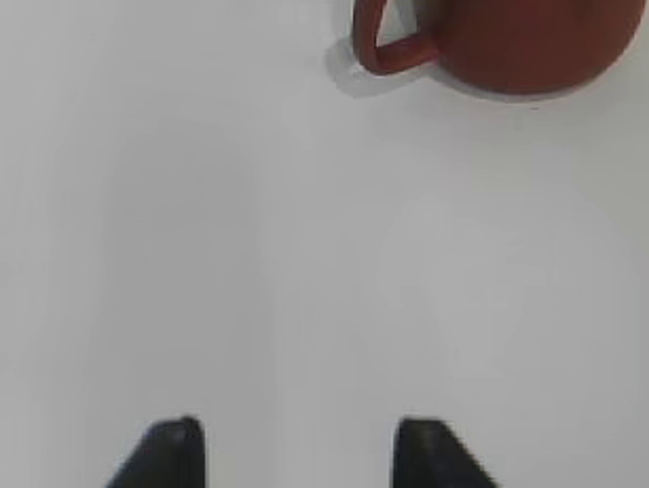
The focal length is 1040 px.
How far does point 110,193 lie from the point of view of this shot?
~0.380 m
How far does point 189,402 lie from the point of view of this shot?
~0.321 m
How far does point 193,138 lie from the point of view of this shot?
~0.396 m
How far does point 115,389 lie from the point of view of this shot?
~0.325 m
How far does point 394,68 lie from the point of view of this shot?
~0.396 m
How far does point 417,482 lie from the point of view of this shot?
~0.102 m
